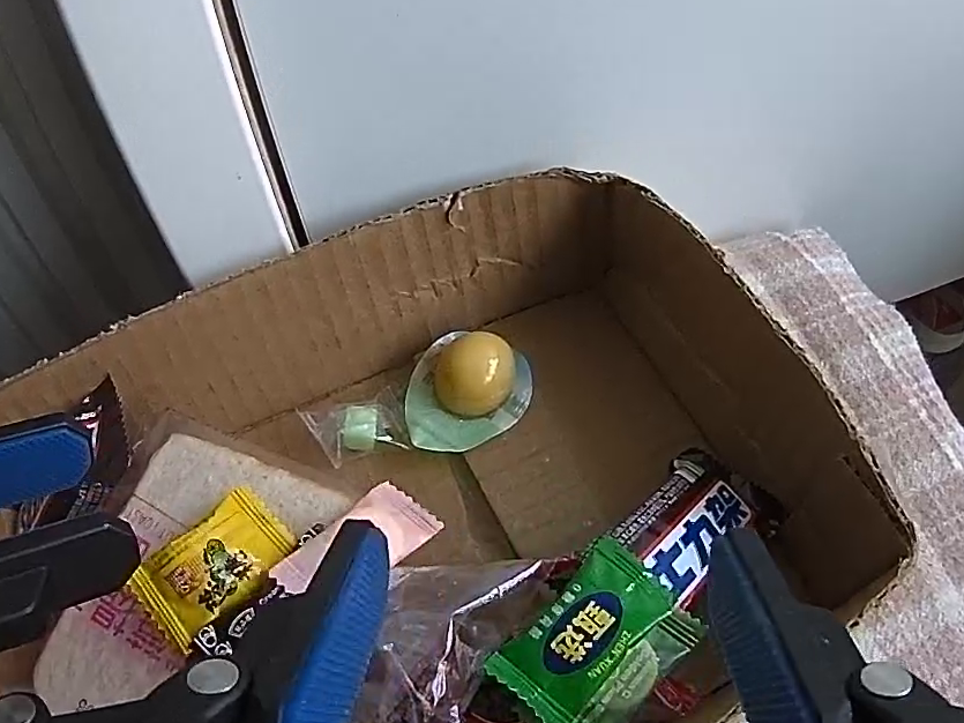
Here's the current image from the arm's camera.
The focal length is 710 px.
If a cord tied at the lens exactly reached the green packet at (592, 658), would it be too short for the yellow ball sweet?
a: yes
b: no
a
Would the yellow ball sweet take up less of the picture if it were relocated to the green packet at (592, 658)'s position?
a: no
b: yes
a
